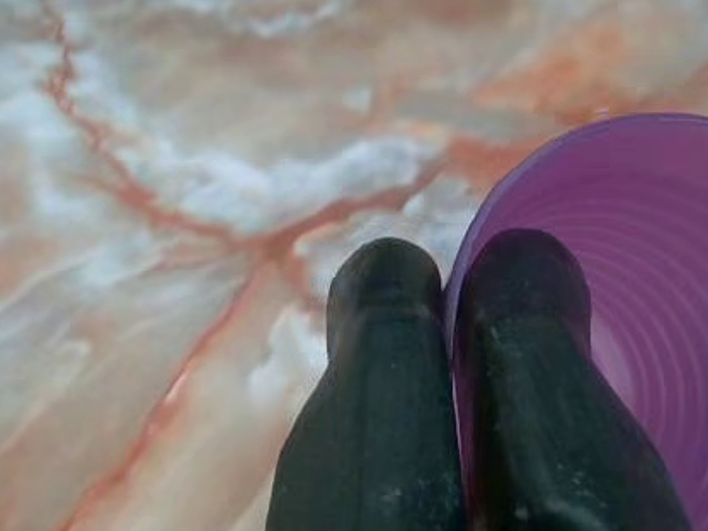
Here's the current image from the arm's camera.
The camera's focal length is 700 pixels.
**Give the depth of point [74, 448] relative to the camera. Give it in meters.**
I'd estimate 0.228 m.

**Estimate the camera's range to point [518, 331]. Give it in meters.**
The camera is 0.075 m from point [518, 331].

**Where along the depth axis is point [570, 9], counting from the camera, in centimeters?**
About 37.7 cm.

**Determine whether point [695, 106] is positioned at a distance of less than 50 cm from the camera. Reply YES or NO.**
YES

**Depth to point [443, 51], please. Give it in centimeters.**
36.1 cm.

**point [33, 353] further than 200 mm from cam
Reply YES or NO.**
YES

